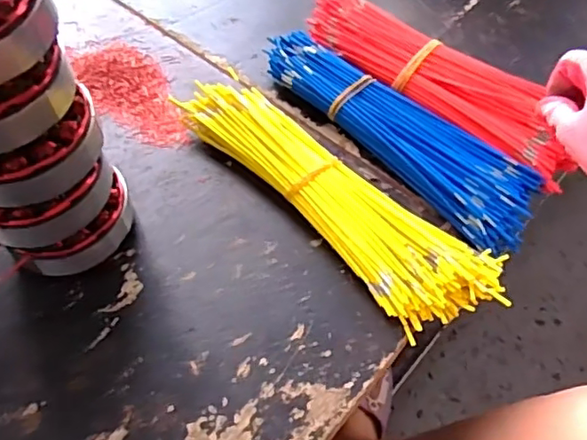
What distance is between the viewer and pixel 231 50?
1.756 ft

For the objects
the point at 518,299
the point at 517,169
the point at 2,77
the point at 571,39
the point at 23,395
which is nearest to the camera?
the point at 2,77

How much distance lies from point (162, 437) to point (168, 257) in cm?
12.4

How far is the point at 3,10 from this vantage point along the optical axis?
0.267 m

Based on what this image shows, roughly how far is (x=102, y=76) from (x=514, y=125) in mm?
342

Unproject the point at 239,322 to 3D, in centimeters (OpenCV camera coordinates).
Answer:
(-3.6, 6.7, 38.9)

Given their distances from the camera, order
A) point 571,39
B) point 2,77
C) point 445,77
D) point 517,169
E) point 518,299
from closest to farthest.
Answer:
point 2,77, point 517,169, point 445,77, point 571,39, point 518,299

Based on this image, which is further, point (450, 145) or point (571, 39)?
point (571, 39)

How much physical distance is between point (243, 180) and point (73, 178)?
0.144 meters

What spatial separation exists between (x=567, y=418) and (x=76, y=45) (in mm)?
486

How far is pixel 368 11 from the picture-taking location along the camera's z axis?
0.518 metres

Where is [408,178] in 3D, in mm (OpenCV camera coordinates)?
(87, -31, 449)

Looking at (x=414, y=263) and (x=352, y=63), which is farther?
(x=352, y=63)

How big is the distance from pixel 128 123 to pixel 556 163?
0.336 m

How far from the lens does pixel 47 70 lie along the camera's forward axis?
30.9 centimetres

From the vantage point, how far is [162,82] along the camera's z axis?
51.0cm

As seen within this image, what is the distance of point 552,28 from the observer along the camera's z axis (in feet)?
1.845

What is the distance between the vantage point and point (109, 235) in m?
0.397

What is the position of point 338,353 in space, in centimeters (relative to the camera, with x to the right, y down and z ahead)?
(2.9, 8.5, 37.7)

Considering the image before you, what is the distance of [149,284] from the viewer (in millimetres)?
409

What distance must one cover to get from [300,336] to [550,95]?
0.822 feet

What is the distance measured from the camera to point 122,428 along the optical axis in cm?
35.1

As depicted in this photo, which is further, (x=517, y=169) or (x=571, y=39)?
(x=571, y=39)
